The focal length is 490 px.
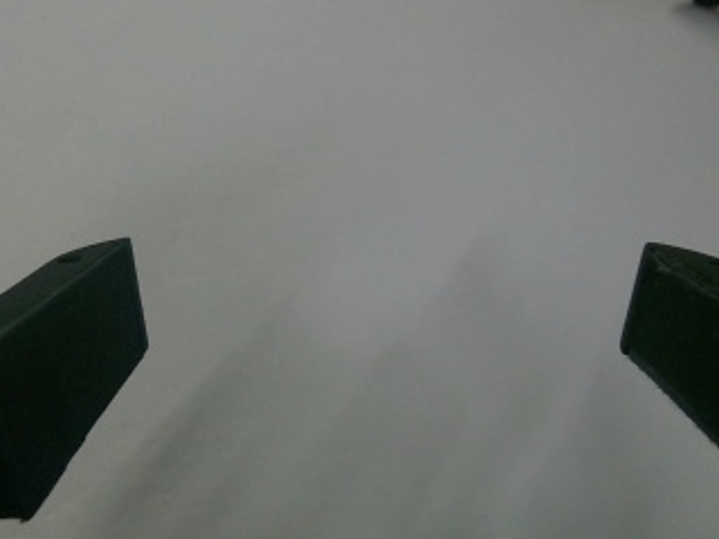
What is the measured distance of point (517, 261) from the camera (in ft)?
0.510

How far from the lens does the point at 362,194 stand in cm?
16.3

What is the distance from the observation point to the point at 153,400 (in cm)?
12.5

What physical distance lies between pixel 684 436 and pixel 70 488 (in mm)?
157

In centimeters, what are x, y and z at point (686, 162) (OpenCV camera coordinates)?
(12.2, -4.0, 18.2)

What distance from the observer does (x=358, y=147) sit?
17.3cm

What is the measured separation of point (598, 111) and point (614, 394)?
0.113 metres

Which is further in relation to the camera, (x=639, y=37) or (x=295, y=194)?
(x=639, y=37)

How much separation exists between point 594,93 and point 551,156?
1.70 inches

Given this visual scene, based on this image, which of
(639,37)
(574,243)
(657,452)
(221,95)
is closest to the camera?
(657,452)

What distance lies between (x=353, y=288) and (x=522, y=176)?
0.074 m

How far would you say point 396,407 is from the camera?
130 mm

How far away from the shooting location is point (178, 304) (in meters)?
0.139

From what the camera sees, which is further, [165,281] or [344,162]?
[344,162]

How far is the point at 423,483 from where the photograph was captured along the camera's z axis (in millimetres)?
121

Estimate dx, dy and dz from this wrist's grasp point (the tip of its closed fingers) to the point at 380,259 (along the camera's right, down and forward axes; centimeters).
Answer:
(-0.2, -0.5, 4.0)

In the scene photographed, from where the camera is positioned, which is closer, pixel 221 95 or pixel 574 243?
pixel 574 243

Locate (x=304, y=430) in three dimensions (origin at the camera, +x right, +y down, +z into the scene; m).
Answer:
(-0.014, 0.041, 0.125)

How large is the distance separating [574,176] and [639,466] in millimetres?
96

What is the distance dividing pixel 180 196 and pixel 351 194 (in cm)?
5.5

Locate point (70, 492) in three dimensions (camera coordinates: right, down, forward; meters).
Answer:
(-0.068, 0.053, 0.114)

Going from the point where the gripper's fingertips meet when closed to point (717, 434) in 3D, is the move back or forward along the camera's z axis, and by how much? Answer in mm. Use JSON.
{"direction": "back", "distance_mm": 42}

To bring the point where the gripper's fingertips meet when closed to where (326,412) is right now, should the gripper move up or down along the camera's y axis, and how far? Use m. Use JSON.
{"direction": "down", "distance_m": 0.035}

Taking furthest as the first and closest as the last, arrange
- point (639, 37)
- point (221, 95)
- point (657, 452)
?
1. point (639, 37)
2. point (221, 95)
3. point (657, 452)

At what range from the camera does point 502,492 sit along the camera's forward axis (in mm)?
121

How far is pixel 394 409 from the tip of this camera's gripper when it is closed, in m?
0.039

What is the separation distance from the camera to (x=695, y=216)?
170 mm
